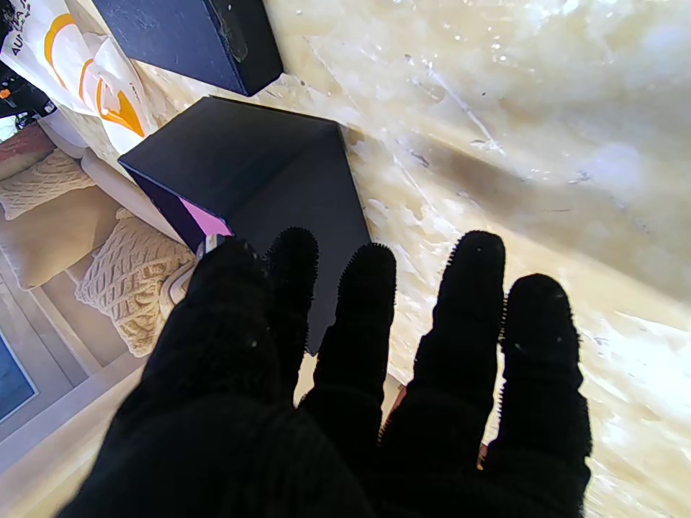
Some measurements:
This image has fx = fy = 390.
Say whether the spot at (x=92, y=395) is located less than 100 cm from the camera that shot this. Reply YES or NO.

YES.

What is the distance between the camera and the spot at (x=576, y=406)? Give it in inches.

4.5 in.

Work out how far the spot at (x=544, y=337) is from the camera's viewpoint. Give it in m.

0.117 m.

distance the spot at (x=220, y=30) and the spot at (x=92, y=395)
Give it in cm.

50.4 cm.

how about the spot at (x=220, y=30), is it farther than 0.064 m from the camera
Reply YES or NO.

YES.

